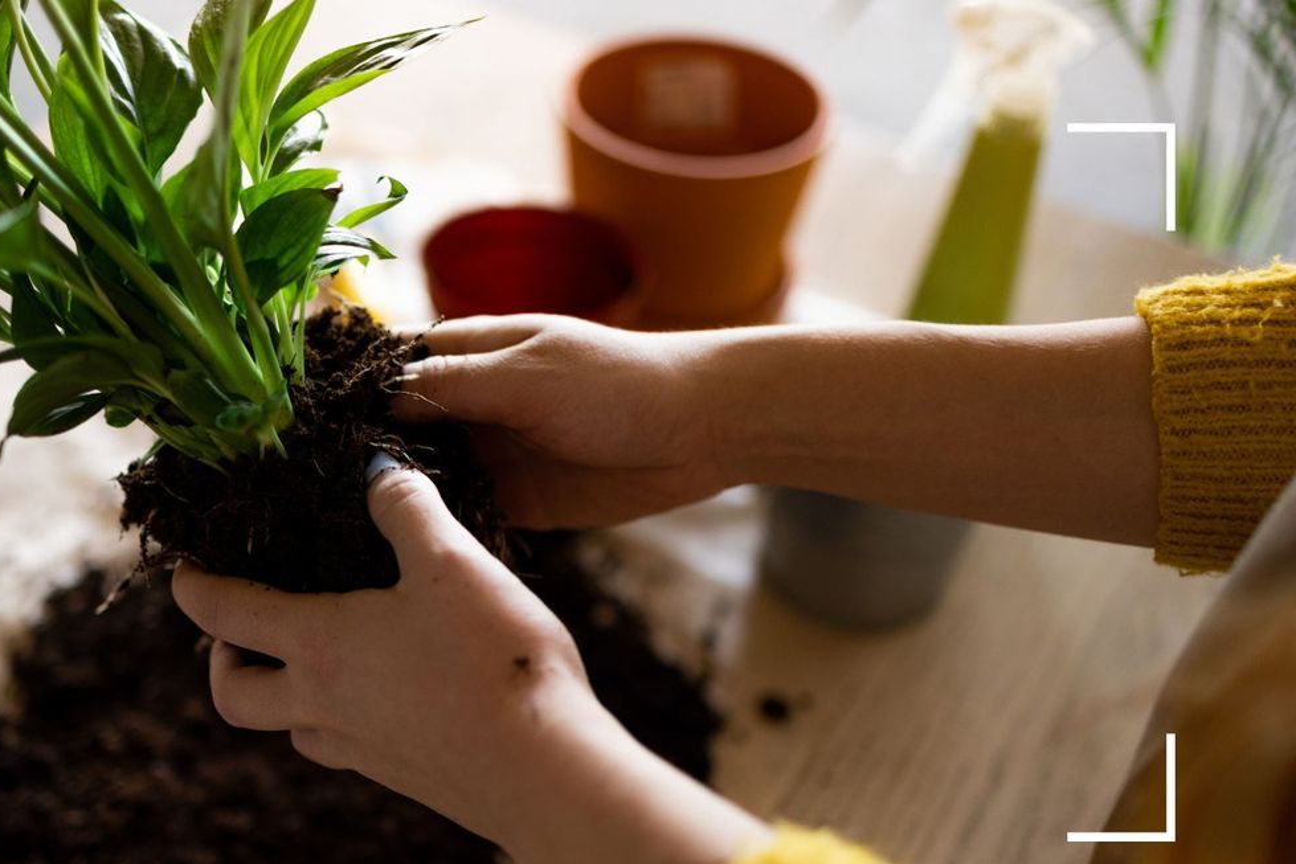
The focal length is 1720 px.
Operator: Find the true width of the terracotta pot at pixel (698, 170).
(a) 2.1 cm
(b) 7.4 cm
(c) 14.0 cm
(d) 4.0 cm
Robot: c
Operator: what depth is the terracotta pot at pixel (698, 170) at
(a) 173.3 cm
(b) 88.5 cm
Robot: b
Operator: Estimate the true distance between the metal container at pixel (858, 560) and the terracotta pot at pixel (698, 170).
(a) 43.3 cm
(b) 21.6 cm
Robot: b
